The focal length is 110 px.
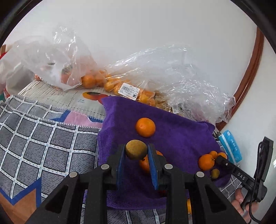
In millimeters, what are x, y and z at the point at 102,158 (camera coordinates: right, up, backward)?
(-40, -46, -116)

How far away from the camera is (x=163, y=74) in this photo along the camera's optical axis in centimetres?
31.5

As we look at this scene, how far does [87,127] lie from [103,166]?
4.77 inches

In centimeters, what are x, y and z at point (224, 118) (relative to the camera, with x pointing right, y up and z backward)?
(46.1, 0.8, -41.4)

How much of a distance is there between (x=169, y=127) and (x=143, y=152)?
0.597 feet

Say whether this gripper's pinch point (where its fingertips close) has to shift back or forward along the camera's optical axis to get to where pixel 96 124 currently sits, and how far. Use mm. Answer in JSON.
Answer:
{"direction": "forward", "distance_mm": 63}

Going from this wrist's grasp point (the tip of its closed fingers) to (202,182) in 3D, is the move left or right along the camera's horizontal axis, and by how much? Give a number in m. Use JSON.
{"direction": "right", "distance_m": 0.047}

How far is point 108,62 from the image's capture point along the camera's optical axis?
0.323m

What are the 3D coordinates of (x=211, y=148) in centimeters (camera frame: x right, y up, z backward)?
(24.3, -9.1, -27.1)

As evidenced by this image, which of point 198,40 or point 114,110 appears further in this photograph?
point 198,40

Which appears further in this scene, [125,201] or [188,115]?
[188,115]

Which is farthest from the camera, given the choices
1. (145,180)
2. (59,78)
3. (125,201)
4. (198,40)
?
(198,40)

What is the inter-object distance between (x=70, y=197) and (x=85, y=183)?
0.021 m

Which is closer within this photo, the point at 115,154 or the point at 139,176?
the point at 115,154

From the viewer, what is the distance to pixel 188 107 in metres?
0.322

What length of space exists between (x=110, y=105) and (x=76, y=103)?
8.2cm

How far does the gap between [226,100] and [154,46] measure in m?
0.292

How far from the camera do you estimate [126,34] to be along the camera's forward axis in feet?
0.878

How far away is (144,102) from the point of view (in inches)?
11.71

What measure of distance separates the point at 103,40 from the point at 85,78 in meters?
0.158

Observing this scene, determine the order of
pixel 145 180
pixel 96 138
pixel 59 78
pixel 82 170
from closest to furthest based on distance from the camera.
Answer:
pixel 82 170, pixel 145 180, pixel 96 138, pixel 59 78

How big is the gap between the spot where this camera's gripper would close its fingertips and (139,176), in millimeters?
51

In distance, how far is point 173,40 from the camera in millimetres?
288

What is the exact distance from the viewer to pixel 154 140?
0.218 m

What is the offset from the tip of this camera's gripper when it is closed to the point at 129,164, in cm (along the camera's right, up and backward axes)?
(-1.0, -3.1, -1.9)

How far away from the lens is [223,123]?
53.8 centimetres

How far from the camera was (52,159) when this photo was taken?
107 mm
